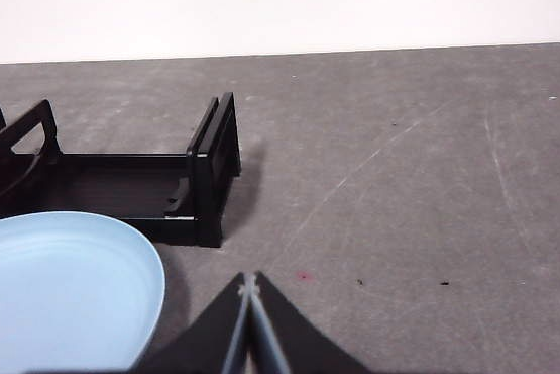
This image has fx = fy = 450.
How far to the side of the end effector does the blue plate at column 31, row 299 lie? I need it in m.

0.148 metres left.

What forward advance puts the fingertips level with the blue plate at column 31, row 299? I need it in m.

About 0.149 metres.

